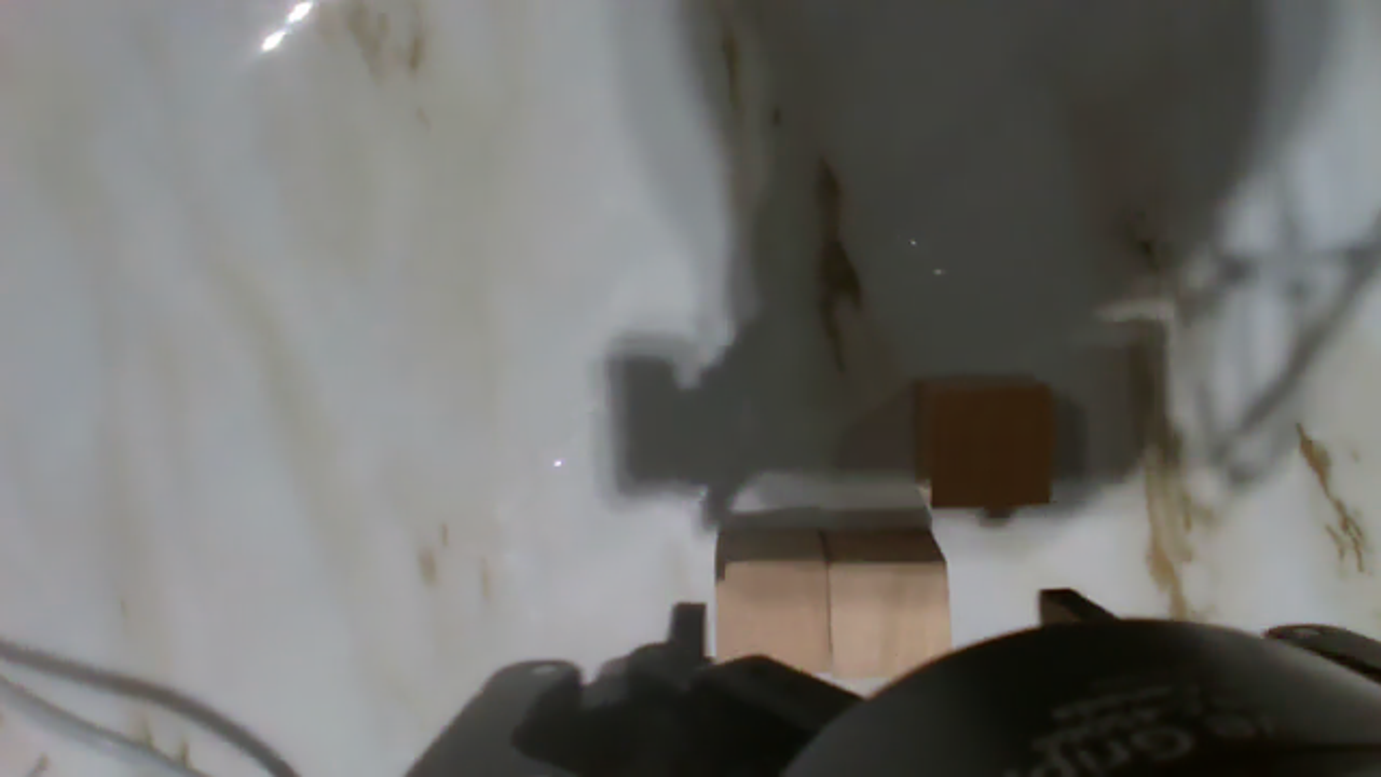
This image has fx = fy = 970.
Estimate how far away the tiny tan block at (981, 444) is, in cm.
23.5
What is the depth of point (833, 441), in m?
0.274
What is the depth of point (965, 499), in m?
0.244
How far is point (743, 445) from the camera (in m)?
0.276
